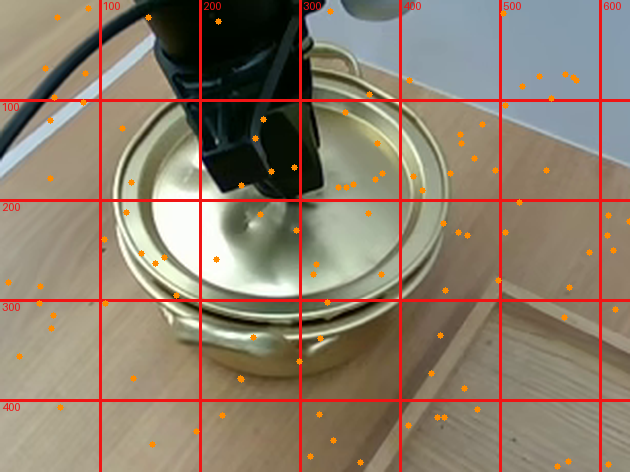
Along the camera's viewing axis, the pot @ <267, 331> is 34.9cm out.
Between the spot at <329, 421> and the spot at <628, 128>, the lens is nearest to the spot at <329, 421>.
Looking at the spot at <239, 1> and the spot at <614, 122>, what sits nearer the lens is the spot at <239, 1>.
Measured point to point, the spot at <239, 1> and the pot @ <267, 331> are 13.7cm apart.
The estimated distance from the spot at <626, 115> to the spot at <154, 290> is 31.3cm.
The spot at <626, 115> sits 50.2cm from the camera.
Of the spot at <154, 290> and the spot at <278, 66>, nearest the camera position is the spot at <278, 66>.
